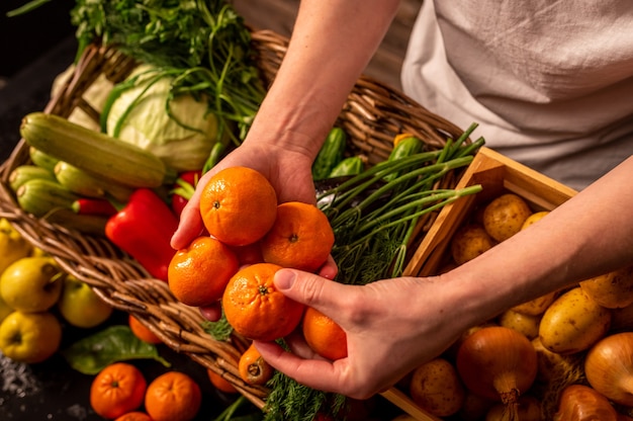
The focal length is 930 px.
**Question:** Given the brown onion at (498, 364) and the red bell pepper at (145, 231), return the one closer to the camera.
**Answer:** brown onion

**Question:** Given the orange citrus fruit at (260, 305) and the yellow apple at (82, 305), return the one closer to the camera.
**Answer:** orange citrus fruit

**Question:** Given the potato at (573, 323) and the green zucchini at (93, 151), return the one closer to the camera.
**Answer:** potato

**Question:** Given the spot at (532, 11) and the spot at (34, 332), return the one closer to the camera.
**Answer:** spot at (532, 11)

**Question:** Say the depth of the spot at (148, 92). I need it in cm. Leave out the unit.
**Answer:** 112.5

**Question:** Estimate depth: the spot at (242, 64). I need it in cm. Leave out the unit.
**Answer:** 111.3

